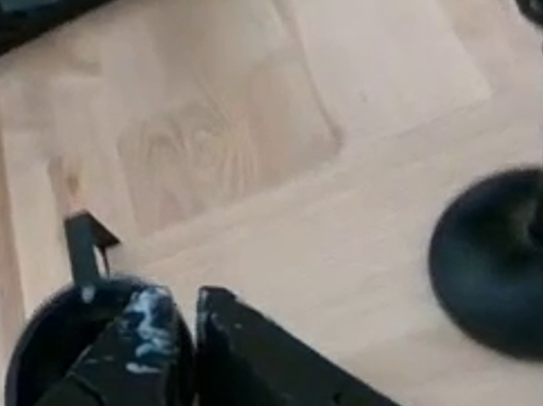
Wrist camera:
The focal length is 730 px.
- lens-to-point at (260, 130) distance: 48.9 cm.
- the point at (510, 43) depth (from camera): 47.3 cm.
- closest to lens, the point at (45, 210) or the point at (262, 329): The point at (262, 329).
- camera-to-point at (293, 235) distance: 29.8 cm.
